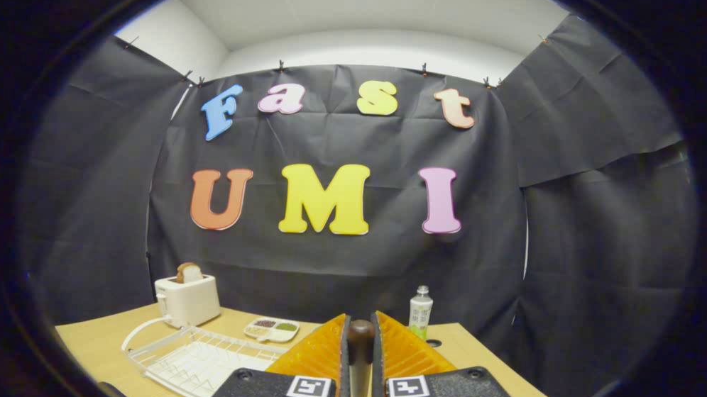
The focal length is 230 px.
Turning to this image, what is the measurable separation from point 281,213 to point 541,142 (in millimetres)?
1120

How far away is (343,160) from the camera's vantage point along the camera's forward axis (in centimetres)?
90.2

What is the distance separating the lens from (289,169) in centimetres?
89.0

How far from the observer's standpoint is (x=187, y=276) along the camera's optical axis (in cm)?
51.5

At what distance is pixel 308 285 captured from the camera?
0.777 m

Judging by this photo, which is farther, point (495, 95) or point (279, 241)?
point (495, 95)

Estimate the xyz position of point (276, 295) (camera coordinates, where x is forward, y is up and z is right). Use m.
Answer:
(0.765, -0.419, -0.301)

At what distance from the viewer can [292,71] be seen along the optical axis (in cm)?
102.7

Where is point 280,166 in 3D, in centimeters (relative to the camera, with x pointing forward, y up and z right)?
(89.2, 15.2, -29.4)

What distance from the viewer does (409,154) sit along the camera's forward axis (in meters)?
0.908

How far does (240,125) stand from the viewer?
0.938 metres

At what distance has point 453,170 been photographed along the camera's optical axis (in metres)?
0.876

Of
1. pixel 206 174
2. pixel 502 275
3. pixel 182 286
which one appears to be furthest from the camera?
pixel 206 174

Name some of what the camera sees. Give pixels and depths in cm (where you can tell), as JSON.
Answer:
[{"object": "spoon", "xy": [360, 361]}, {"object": "emptied dish rack", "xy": [199, 361], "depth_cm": 27.0}]

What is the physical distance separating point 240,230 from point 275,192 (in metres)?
0.226

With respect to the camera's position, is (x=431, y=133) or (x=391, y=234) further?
(x=431, y=133)

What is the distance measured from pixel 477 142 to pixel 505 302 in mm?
818

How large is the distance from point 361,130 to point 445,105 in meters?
0.456
